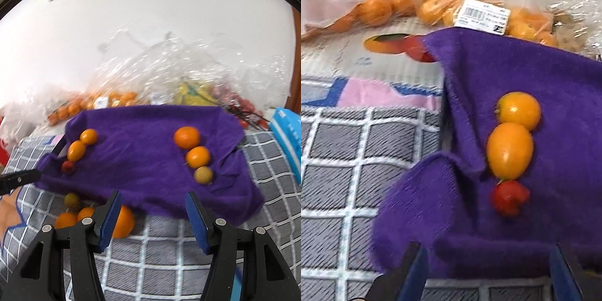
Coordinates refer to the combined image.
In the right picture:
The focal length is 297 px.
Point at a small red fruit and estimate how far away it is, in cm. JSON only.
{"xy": [509, 197], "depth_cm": 18.1}
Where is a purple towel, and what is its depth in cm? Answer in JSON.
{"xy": [590, 128], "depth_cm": 26.7}
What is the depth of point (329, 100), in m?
0.21
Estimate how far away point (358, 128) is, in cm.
20.4
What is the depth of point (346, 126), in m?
0.20
